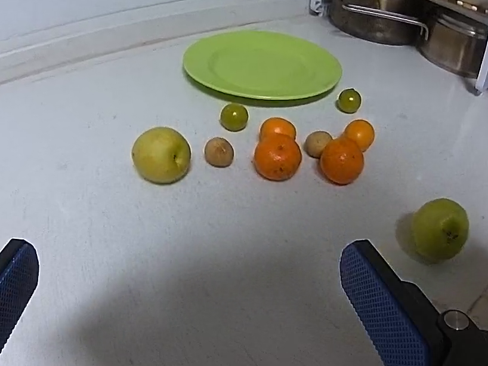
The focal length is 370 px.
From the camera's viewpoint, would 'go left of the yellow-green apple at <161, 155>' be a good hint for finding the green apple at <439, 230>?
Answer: no
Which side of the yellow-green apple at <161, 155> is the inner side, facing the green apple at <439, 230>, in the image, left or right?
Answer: right
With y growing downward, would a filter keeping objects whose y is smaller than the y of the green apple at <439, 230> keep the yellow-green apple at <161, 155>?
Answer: yes
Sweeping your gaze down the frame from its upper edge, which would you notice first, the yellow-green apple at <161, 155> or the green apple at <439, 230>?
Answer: the yellow-green apple
